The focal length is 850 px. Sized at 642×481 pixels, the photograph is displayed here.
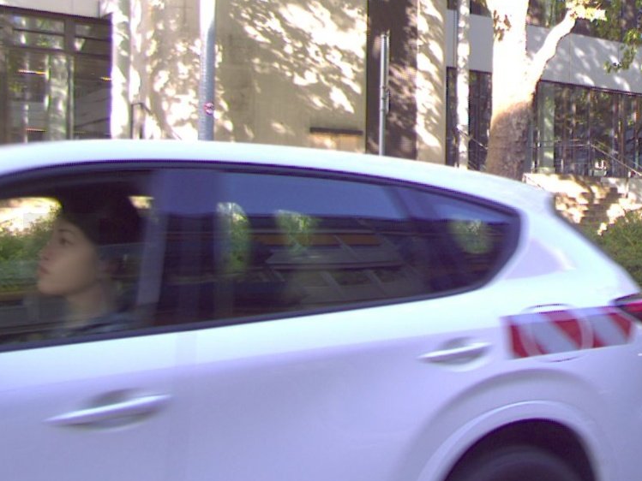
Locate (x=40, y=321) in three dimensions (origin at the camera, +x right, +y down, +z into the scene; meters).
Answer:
(-1.08, 0.30, 3.71)

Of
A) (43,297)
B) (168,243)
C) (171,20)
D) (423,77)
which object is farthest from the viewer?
(423,77)

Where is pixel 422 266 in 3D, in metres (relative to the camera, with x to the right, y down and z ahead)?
(0.40, 0.10, 3.35)

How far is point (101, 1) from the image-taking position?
2059 centimetres

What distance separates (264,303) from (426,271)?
1054 mm

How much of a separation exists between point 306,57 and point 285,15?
918 mm

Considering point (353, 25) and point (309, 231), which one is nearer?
point (309, 231)

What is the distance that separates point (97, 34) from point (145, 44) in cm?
612

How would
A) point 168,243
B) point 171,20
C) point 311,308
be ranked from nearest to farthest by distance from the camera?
1. point 168,243
2. point 311,308
3. point 171,20

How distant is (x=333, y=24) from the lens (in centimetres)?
1817

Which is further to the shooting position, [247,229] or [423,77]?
[423,77]

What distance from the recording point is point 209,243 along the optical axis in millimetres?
2641

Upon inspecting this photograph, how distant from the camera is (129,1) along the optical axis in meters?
17.2

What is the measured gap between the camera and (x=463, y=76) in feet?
68.9

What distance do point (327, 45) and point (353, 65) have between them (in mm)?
708

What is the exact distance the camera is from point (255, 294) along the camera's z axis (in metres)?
4.03

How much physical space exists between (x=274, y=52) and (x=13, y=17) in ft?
33.5

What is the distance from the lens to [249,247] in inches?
99.2

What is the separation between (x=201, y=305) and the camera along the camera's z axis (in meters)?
3.96

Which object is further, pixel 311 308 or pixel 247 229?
pixel 311 308

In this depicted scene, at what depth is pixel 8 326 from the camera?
3635 mm

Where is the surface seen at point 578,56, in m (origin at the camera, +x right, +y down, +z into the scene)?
(8.79, -6.10, 28.04)

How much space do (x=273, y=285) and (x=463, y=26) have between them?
716 inches
